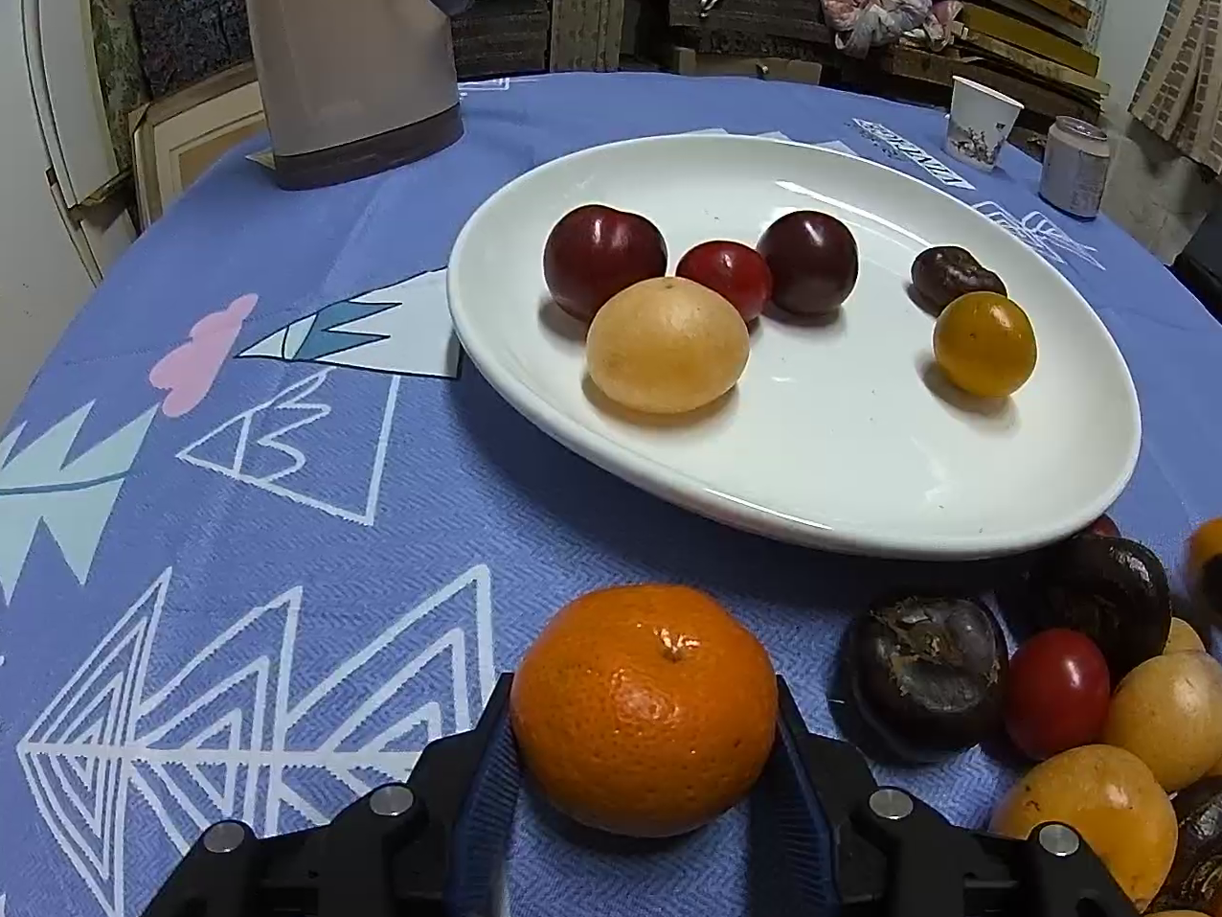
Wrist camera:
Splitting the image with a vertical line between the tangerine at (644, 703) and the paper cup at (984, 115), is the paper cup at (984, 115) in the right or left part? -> Right.
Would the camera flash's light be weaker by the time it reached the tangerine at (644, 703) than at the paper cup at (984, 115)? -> No.
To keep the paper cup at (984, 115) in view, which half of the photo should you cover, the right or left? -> Left.
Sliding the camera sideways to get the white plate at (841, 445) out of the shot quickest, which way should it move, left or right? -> Left.
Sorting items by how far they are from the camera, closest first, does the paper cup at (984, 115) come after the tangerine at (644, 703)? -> Yes.
